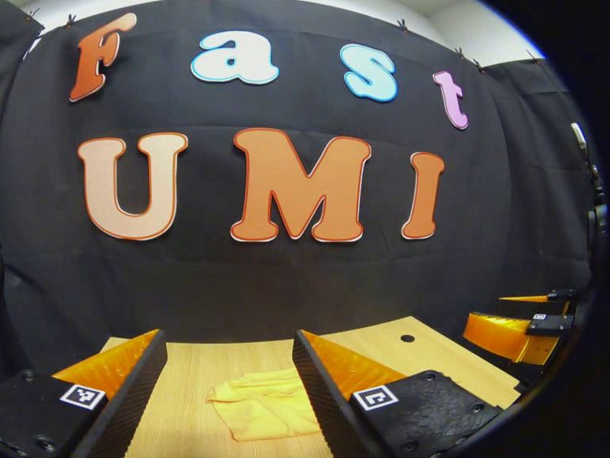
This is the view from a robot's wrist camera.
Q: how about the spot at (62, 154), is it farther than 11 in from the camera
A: yep
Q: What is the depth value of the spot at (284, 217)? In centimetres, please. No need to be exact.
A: It's 65 cm away.
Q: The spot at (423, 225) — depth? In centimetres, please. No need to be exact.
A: Estimated at 76 cm.
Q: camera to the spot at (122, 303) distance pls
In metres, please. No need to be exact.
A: It's about 0.55 m away.
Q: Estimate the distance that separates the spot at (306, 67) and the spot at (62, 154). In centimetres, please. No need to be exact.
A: Around 75 cm.
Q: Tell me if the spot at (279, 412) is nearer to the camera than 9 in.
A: nope
